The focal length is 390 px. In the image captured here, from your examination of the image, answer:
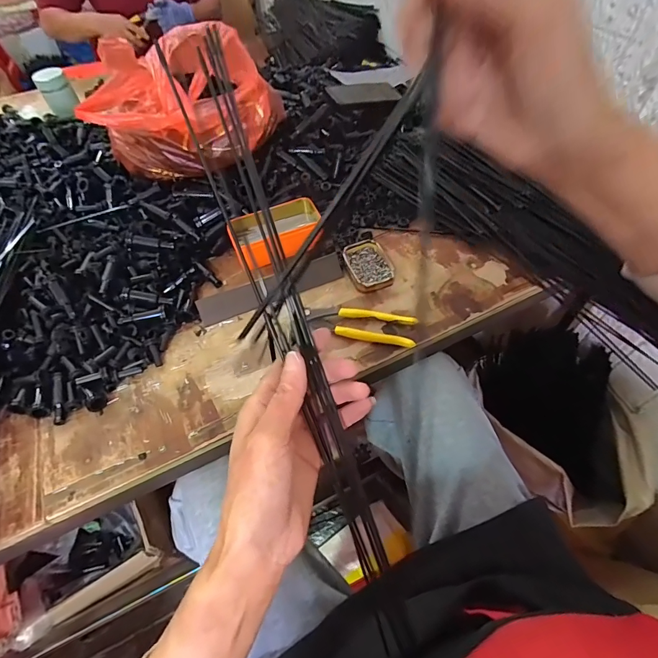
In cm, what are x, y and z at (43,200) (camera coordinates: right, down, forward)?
(-46.5, -20.9, 63.4)

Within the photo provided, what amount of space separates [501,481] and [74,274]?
2.050 ft

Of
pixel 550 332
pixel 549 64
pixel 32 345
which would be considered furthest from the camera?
pixel 550 332

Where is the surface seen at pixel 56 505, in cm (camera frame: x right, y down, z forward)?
(-29.8, 19.3, 42.6)

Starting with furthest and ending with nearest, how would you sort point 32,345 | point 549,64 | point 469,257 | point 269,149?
point 269,149 → point 469,257 → point 32,345 → point 549,64

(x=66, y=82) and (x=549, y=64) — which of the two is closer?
(x=549, y=64)

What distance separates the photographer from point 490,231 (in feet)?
1.903

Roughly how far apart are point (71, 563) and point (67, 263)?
72.8cm

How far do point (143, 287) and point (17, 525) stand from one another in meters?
0.311

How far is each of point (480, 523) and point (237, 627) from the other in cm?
34.6

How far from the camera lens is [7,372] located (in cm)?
50.3

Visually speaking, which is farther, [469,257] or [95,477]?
[469,257]

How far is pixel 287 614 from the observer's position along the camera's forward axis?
43.4 centimetres

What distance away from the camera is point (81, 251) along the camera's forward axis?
569 mm

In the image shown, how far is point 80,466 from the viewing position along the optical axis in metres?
0.450

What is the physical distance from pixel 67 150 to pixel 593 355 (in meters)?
1.073

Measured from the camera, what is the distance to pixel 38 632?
2.567 feet

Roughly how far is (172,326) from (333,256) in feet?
0.826

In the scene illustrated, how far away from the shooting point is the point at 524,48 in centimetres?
17.8

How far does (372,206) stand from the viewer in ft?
2.153

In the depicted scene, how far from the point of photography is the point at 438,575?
470 millimetres

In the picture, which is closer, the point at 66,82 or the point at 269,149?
the point at 269,149

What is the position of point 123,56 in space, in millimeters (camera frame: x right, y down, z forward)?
(-319, -422, 605)
